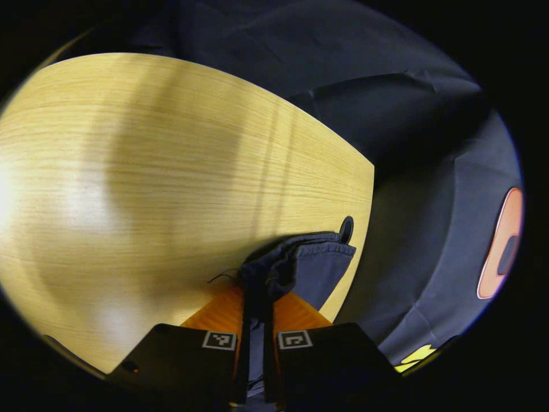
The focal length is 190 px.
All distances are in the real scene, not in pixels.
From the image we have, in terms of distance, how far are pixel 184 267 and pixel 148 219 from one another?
43 millimetres

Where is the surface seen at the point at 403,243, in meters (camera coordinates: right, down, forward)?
(0.265, 0.083, 0.298)

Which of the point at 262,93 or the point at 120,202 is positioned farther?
the point at 262,93

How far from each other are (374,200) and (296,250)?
28.6 centimetres

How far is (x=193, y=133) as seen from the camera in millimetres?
94

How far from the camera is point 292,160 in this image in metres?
0.160

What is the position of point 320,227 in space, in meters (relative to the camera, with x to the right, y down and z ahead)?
(0.055, 0.029, 0.211)

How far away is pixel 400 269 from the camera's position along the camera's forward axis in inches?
11.53

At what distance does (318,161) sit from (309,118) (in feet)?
0.180

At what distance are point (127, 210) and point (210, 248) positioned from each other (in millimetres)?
61

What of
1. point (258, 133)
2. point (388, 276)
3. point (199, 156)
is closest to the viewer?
point (199, 156)

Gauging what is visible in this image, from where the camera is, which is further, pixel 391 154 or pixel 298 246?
pixel 391 154

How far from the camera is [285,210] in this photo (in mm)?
161

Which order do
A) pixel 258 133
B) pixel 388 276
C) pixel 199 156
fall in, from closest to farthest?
pixel 199 156 → pixel 258 133 → pixel 388 276

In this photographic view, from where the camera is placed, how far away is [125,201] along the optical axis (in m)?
0.072

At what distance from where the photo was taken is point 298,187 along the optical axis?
6.71 inches

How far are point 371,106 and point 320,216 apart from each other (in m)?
0.382

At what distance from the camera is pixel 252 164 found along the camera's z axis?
12.9 cm

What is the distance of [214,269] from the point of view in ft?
0.385

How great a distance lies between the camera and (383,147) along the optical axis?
0.348 m

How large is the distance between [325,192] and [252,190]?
4.21 inches

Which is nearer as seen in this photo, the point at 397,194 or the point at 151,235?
the point at 151,235

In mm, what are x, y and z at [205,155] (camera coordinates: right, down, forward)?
(-42, -35, 103)
